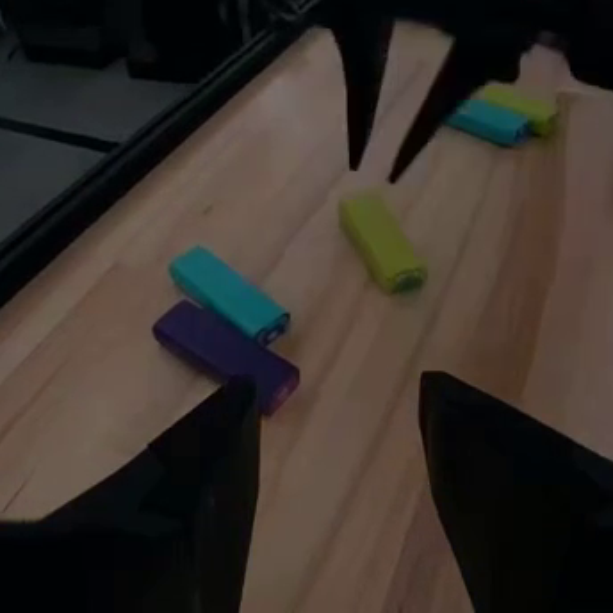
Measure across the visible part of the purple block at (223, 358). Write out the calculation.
Real size ≈ 2.4 cm
Opposite edges: (212, 375), (240, 333)
Size in pixels = √((240 - 212)² + (375 - 333)²) = 50 px
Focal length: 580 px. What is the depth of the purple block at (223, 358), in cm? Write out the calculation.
Depth = focal length × real size / size in pixels = 580 × 2.4 / 50 = 27.8 cm
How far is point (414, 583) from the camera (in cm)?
20.7
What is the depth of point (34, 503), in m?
0.24
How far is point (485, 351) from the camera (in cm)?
27.8
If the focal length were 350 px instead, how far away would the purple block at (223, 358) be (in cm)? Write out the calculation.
Depth = focal length × real size / size in pixels = 350 × 2.4 / 50 = 16.8 cm
